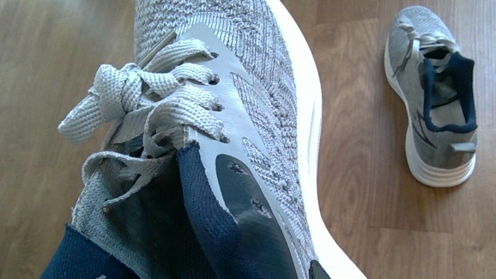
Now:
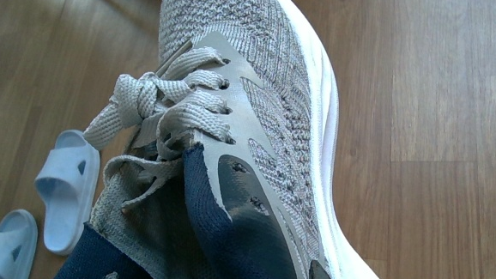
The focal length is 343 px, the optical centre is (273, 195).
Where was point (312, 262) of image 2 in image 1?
on the gripper
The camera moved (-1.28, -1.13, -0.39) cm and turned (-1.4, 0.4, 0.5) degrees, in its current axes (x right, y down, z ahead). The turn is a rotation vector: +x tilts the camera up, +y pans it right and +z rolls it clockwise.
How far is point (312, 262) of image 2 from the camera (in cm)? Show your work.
Match in image 1: it moves with the camera, so can't triangulate
Depth ~ 9.2 cm
